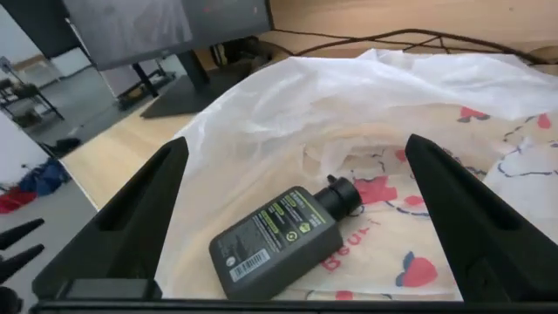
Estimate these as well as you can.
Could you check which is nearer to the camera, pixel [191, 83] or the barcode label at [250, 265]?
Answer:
The barcode label at [250, 265]
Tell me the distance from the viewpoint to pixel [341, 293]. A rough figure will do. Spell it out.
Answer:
Eight inches
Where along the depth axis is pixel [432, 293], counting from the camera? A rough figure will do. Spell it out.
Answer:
Seven inches
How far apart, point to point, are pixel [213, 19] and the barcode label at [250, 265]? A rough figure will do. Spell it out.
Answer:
Seventeen inches
